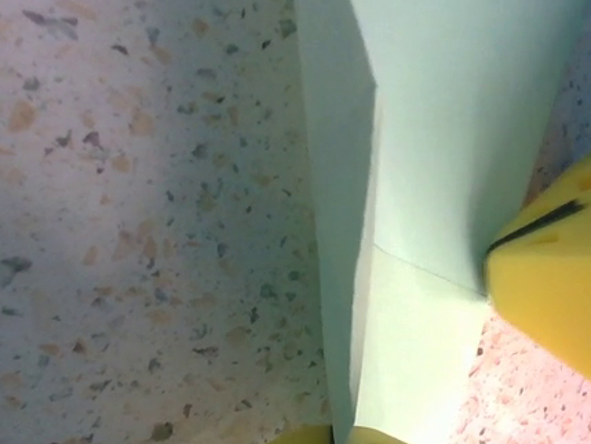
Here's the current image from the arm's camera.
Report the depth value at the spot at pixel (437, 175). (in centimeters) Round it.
11 cm
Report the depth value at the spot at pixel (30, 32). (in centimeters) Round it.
8 cm
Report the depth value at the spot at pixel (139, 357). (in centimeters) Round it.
9 cm
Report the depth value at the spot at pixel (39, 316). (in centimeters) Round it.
8 cm
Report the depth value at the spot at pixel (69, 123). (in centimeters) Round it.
8 cm
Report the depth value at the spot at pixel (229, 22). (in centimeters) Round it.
9 cm
